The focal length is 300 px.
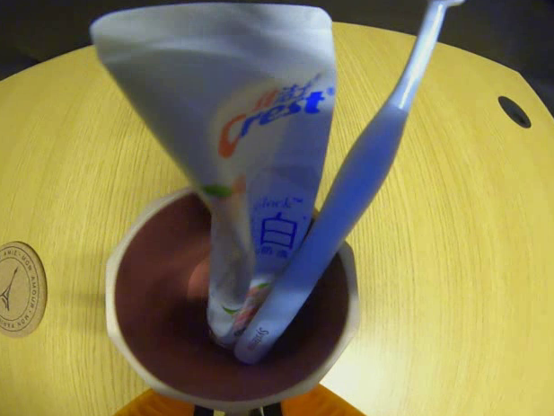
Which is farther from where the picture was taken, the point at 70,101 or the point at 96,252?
the point at 70,101

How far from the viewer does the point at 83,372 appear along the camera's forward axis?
0.135 meters

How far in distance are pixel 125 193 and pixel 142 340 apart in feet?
0.462

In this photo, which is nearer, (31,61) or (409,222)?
(409,222)

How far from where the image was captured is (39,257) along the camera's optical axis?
0.163m

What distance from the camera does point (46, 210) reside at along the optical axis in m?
0.177

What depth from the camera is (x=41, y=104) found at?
219 mm

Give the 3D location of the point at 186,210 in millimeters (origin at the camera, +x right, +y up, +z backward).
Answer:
(-30, -1, -93)

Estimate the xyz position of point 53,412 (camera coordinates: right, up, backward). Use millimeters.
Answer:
(-170, -182, -116)

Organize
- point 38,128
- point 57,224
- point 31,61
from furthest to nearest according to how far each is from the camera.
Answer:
point 31,61 > point 38,128 > point 57,224

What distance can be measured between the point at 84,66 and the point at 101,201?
0.701 ft

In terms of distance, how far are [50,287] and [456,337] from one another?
301 mm

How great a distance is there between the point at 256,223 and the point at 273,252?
1.3 centimetres

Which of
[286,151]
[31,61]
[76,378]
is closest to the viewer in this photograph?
[286,151]

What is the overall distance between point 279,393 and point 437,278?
150 millimetres

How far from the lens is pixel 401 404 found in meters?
0.139

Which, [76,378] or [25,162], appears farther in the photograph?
[25,162]

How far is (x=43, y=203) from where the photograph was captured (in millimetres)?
179

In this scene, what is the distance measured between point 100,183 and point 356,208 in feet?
0.629

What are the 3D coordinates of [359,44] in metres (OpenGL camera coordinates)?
(0.097, 0.202, -0.257)

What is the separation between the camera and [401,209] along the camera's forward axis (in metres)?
0.189

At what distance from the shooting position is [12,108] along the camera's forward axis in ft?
0.721

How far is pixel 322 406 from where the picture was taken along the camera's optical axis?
80 mm
